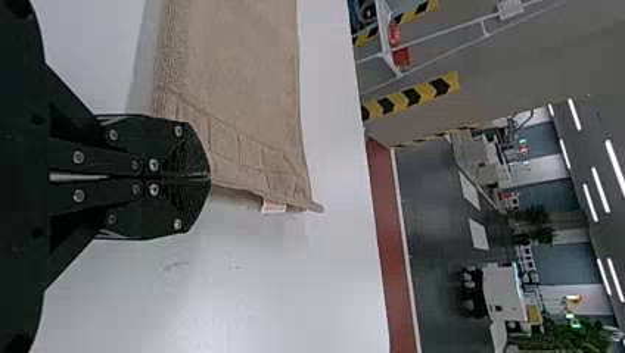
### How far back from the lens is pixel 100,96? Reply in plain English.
The depth of pixel 100,96 is 212mm.

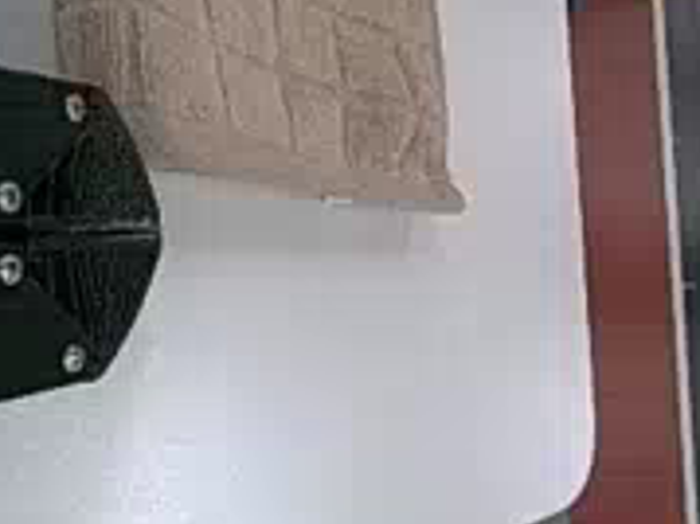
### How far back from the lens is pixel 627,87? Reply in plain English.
The depth of pixel 627,87 is 2627mm.

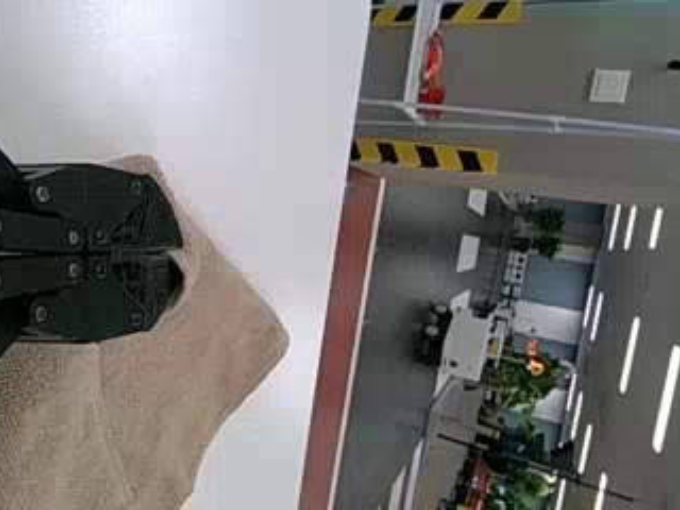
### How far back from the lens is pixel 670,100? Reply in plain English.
The depth of pixel 670,100 is 1678mm.

